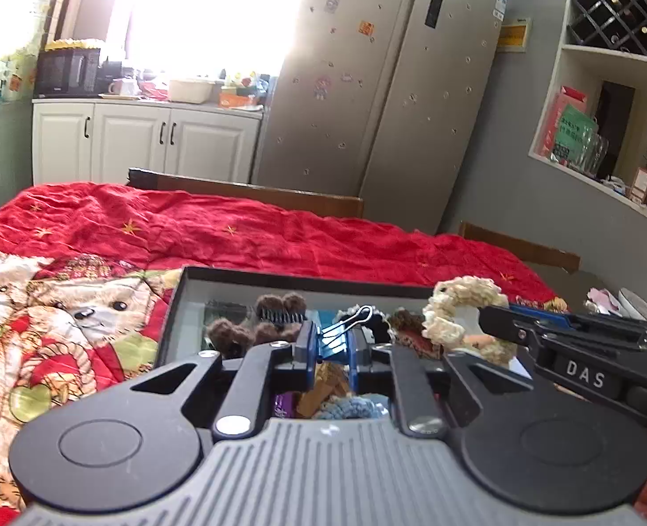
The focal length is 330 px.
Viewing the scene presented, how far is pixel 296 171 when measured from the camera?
130.6 cm

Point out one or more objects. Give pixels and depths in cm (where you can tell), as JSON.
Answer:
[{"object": "blue binder clip", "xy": [340, 333]}, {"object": "dark shallow tray", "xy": [291, 279], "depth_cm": 30.0}, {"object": "scrunchie", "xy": [463, 313]}]

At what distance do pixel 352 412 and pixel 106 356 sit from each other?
0.619ft

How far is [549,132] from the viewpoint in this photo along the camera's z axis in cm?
99.4

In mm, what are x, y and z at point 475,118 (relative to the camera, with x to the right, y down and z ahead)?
(713, -672, 1319)

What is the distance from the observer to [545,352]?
5.02 inches

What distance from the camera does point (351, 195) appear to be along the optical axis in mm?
1399

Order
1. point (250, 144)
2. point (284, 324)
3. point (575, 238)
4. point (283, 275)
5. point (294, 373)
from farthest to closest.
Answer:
point (250, 144) > point (575, 238) > point (283, 275) > point (284, 324) > point (294, 373)

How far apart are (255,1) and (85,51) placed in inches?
40.94

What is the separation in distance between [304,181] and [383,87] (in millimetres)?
514

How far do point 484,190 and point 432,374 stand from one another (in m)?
1.49

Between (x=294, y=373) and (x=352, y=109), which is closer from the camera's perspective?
(x=294, y=373)

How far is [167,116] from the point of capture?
54.23 inches

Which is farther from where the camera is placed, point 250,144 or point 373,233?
point 250,144

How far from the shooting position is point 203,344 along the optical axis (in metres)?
0.24

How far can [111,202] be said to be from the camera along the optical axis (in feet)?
1.27

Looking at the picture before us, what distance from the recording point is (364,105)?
47.70 inches

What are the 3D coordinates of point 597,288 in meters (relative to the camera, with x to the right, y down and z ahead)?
(0.758, 0.079, 0.680)
